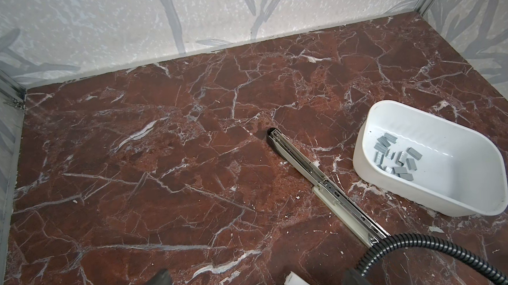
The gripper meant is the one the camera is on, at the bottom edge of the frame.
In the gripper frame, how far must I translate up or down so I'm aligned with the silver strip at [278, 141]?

1.6 inches down.

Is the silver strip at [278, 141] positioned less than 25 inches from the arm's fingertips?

Yep.

